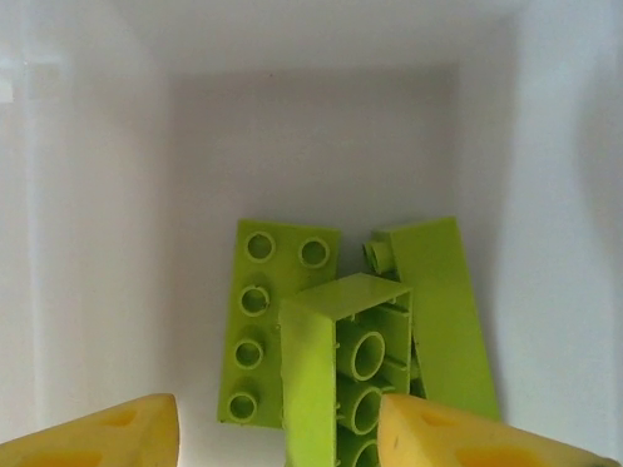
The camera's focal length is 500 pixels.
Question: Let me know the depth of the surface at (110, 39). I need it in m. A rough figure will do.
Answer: 0.11 m

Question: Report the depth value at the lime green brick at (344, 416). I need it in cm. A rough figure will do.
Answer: 13 cm

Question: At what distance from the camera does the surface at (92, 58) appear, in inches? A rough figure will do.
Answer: 4 in

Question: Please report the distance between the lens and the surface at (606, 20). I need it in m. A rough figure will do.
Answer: 0.10 m

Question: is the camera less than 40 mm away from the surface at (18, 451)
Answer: no

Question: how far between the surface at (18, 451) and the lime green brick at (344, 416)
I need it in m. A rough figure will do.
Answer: 0.08 m

